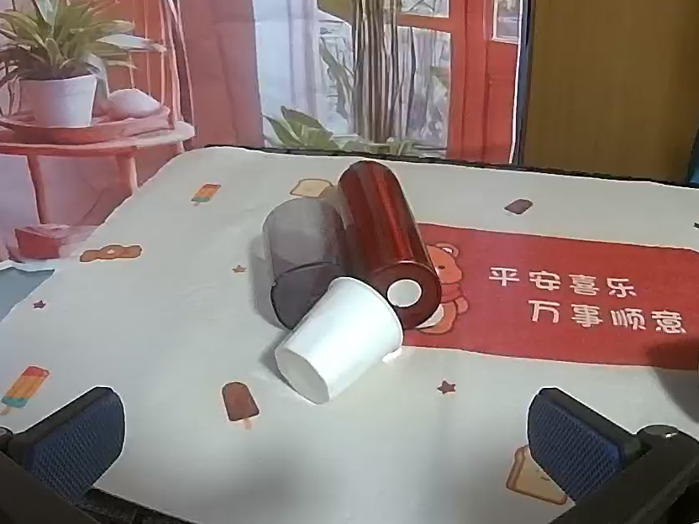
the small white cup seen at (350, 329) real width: 5.4cm
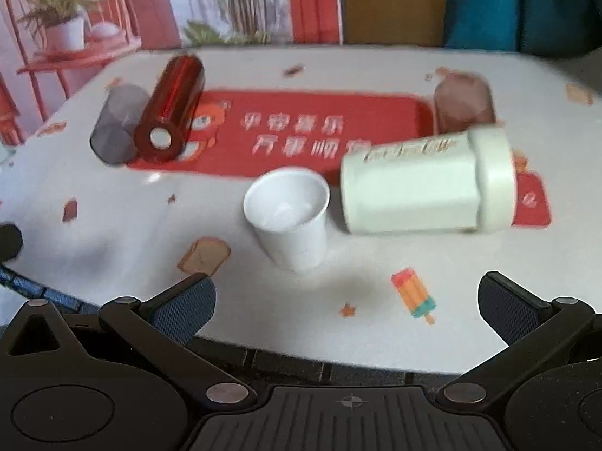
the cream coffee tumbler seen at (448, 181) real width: 7.3cm
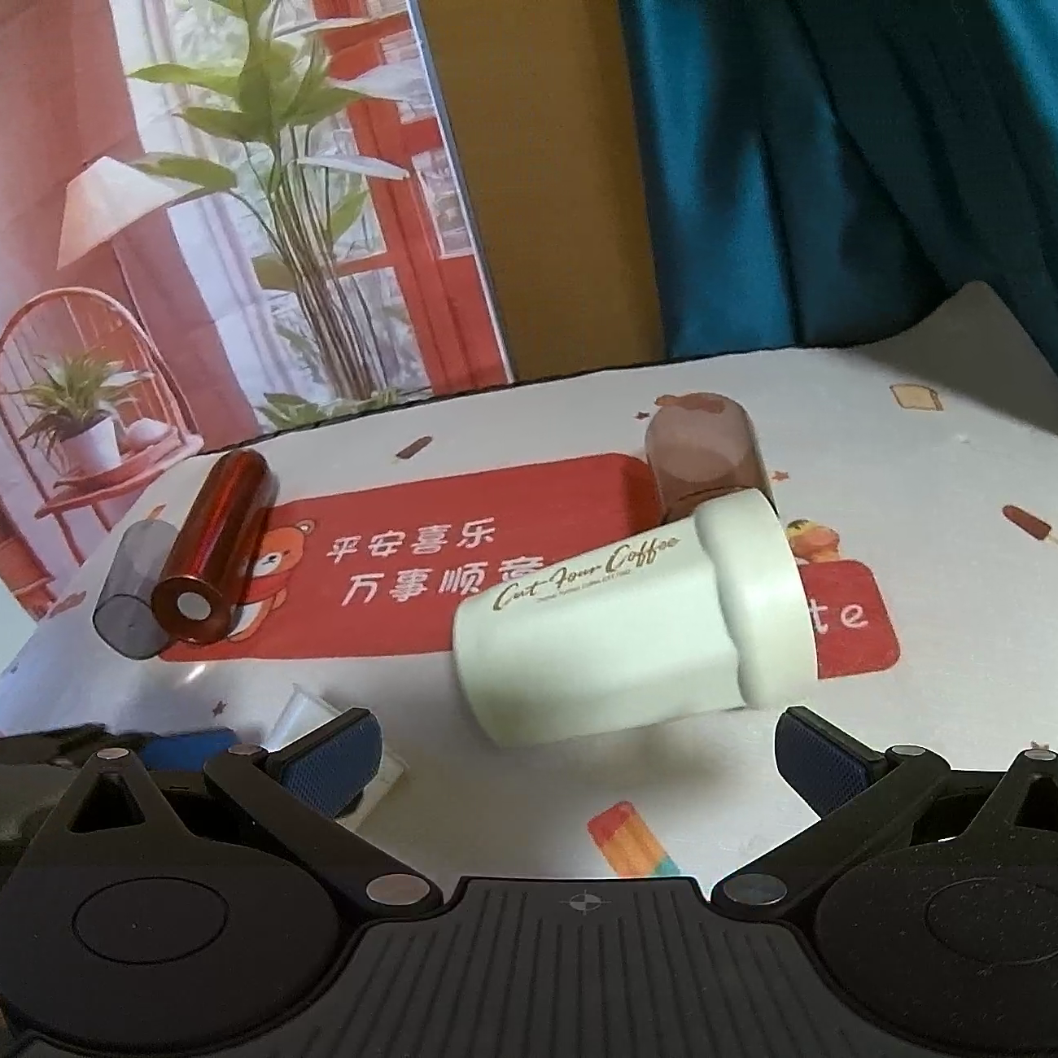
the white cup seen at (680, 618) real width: 7.1cm
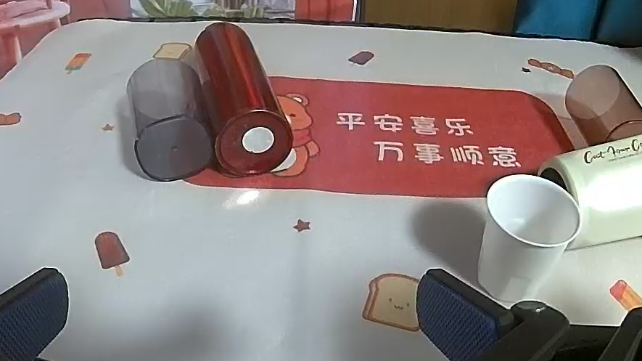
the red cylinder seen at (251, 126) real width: 5.5cm
